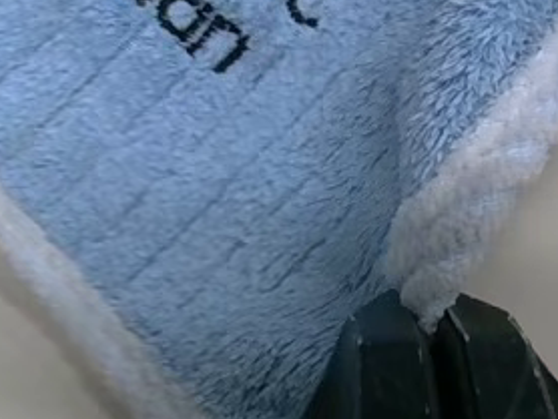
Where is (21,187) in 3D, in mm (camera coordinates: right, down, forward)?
(-41, -3, 132)

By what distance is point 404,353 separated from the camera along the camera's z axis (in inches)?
2.90

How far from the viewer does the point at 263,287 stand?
110 mm

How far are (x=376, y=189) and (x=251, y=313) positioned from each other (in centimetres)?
2.4

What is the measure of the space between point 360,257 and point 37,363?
0.06 metres

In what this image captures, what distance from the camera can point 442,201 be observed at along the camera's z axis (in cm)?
8.6

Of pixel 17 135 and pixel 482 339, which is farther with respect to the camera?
pixel 17 135

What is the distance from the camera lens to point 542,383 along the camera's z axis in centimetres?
6.9

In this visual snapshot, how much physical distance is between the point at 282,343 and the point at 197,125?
0.135 feet

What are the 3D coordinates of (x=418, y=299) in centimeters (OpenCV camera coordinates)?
(1.5, 0.9, 8.2)

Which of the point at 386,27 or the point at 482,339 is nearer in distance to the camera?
the point at 482,339

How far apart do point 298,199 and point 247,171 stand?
1.0 cm

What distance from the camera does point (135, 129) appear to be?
5.15 inches

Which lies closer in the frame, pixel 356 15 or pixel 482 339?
pixel 482 339

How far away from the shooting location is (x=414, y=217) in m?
0.09

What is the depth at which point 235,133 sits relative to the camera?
125 mm

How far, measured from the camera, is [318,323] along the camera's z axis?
0.10 metres

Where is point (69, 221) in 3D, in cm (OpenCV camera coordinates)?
(-3.2, 0.2, 12.6)

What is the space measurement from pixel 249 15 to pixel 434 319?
0.07 m

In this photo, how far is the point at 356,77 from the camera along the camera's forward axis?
0.12m

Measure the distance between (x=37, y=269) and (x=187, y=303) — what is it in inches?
1.08
